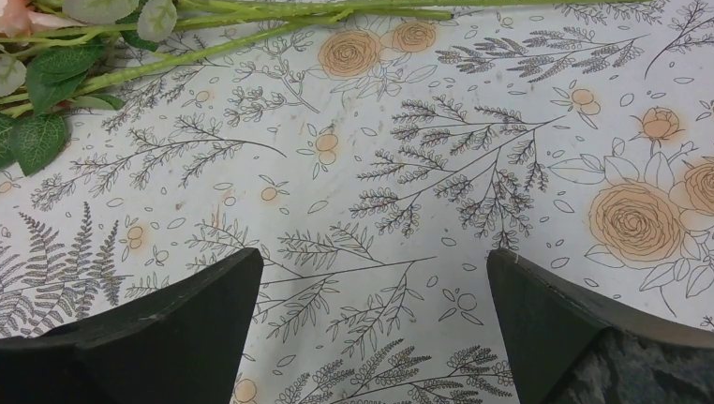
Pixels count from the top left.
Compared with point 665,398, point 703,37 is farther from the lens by 6.1 inches.
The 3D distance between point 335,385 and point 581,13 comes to 9.7 inches.
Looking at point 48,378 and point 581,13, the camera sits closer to point 48,378.
